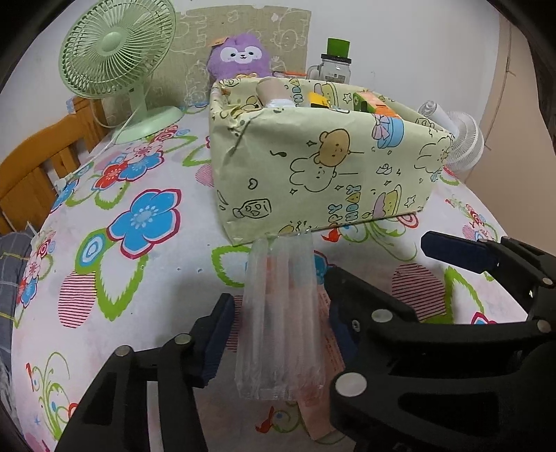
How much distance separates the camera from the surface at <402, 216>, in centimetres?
roughly 19.5 centimetres
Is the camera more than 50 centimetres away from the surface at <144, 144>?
no
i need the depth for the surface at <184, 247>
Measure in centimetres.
roughly 15.7 centimetres
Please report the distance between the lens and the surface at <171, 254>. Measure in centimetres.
roughly 15.2 centimetres
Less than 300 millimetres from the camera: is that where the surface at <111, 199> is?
yes
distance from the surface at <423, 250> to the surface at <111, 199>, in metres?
roughly 0.320 metres
